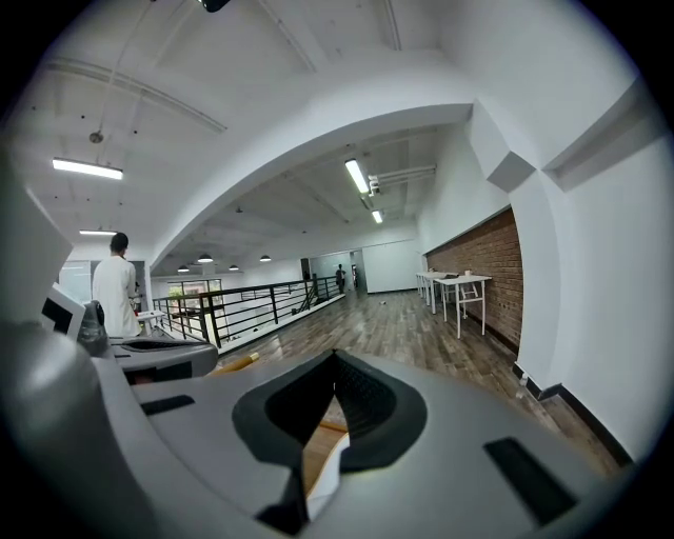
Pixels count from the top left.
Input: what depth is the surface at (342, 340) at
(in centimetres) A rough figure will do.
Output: It's roughly 238 cm from the lens.
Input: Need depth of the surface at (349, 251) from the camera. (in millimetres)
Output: Estimated at 5593 mm.
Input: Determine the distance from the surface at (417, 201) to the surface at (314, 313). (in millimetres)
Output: I'd say 4625 mm.
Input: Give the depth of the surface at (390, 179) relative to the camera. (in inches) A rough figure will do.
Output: Roughly 108 in from the viewpoint.
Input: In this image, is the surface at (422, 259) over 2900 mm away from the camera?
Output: yes
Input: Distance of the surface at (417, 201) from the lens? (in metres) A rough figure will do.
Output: The surface at (417, 201) sits about 4.37 m away.
